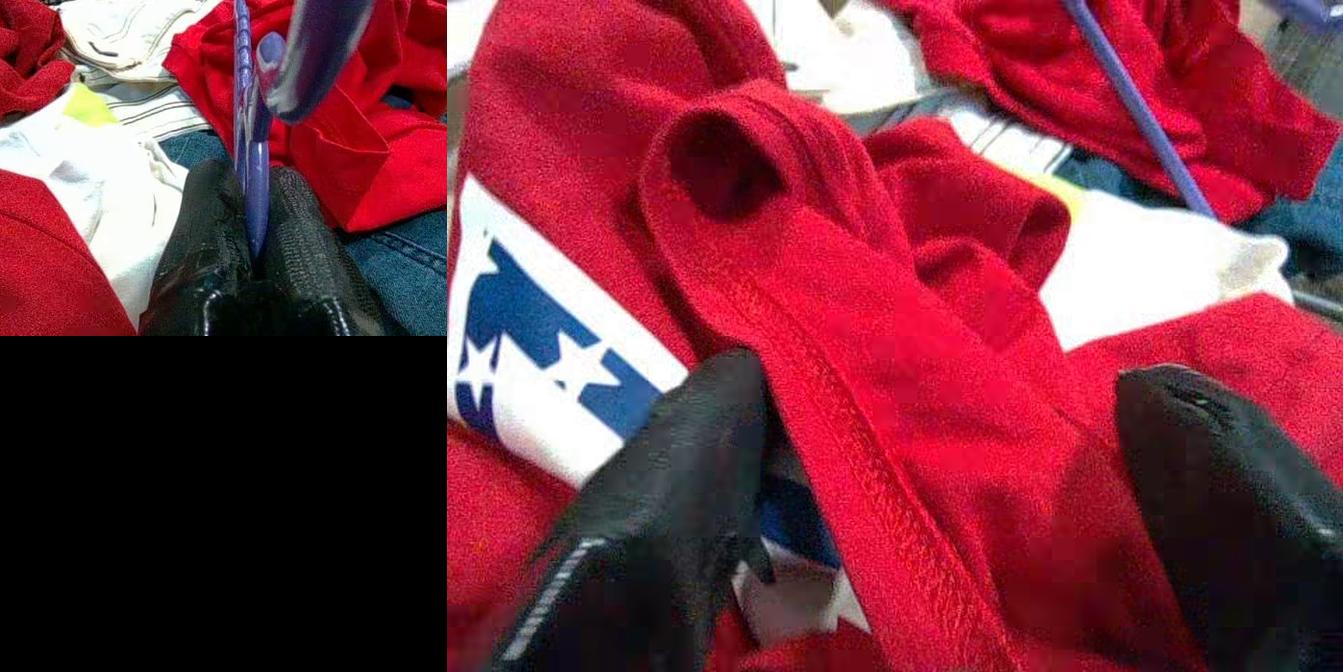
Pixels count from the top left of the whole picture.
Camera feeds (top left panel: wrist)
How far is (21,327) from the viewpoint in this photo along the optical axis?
4.19 inches

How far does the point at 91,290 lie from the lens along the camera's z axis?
0.122 m

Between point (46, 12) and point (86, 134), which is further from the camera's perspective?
point (46, 12)

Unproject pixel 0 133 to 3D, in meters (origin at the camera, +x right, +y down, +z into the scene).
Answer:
(-0.114, -0.018, 0.194)

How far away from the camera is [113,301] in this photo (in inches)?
5.02

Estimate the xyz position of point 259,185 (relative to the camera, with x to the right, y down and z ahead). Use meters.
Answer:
(0.007, 0.003, 0.076)

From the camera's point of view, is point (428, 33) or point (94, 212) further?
point (428, 33)

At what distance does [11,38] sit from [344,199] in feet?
0.761

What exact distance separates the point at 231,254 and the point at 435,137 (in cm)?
17.5

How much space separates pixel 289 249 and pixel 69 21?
13.13 inches

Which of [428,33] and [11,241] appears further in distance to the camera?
[428,33]

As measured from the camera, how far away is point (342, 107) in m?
0.173

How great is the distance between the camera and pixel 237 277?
6.0 cm

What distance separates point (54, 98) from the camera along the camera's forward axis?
0.725ft

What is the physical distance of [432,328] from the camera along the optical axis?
144mm

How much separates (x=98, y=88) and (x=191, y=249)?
29.8 cm

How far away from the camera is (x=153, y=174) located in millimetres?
199
